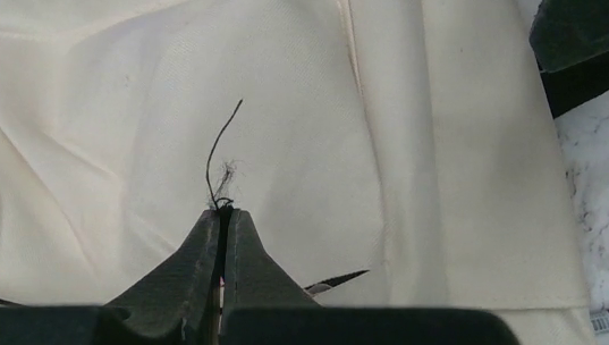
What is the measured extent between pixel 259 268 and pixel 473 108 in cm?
14.2

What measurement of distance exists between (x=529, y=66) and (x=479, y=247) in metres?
0.08

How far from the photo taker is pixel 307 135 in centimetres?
18.9

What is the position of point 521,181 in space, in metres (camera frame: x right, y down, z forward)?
(0.086, 0.003, 0.207)

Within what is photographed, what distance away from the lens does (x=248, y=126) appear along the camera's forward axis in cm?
18.9

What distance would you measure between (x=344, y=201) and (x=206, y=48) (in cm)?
8.2

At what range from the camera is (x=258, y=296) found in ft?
0.27

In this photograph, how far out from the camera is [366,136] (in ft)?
0.64

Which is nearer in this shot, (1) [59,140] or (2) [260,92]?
(2) [260,92]

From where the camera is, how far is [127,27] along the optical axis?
24.5 cm

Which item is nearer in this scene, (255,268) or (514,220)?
(255,268)

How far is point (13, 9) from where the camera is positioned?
0.27 m

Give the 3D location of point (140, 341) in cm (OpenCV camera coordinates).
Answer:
(-1.4, 1.4, 4.1)

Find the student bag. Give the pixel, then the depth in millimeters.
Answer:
(163, 109), 195 millimeters

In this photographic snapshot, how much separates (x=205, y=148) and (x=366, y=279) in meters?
0.08

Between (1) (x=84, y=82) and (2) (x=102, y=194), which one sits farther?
(1) (x=84, y=82)

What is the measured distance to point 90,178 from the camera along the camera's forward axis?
21.8cm

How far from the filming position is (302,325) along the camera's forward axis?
0.111 ft
